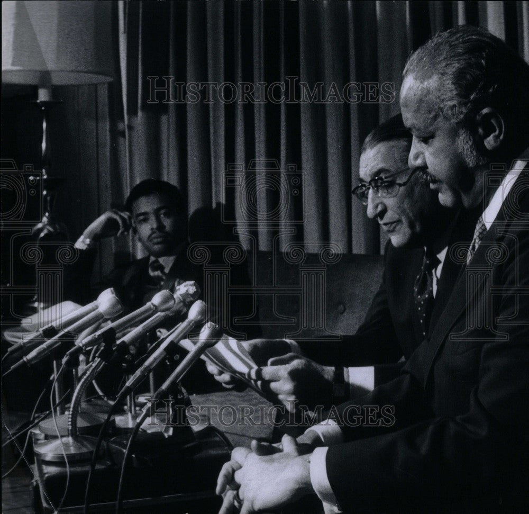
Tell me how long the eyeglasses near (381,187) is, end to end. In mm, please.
132 mm
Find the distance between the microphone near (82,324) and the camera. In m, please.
1.713 m
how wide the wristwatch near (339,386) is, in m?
0.028 m
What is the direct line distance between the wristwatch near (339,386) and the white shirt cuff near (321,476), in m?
0.301 m
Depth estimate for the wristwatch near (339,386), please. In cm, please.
174.5 cm
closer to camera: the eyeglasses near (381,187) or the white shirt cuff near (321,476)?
the white shirt cuff
